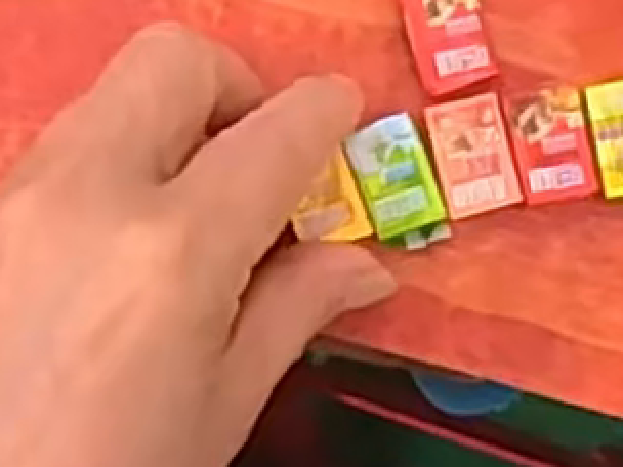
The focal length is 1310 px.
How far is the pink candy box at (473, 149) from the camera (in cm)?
29.6
